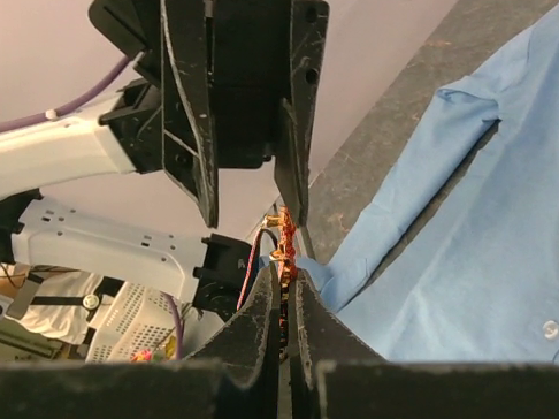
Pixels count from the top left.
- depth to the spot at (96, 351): 1154mm
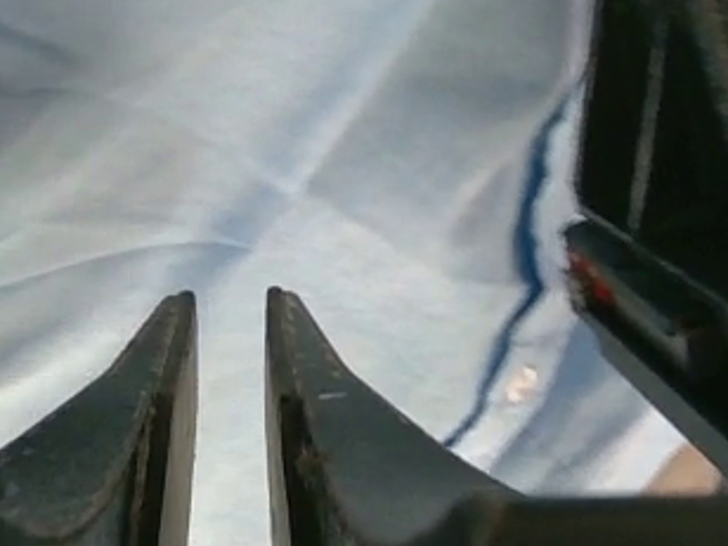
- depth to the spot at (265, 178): 194mm
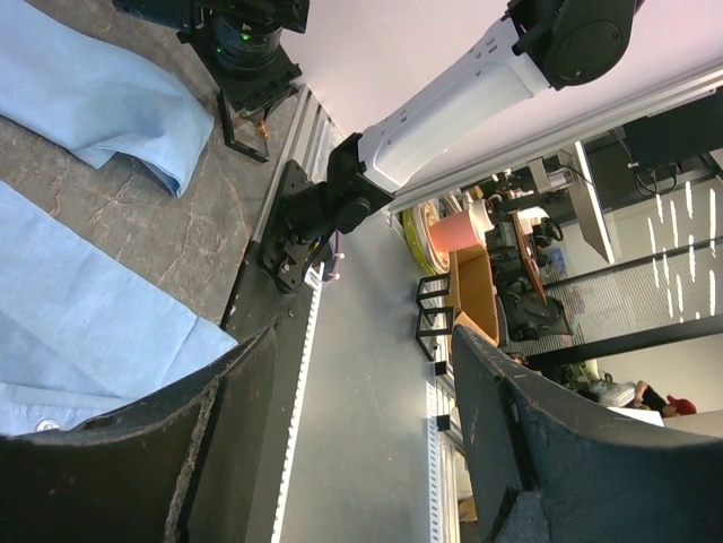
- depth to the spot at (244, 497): 110mm
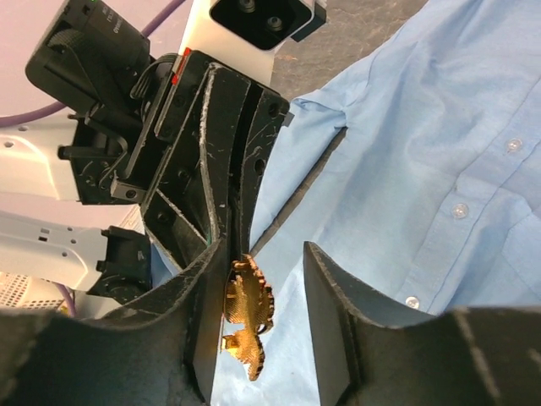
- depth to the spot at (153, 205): 187mm
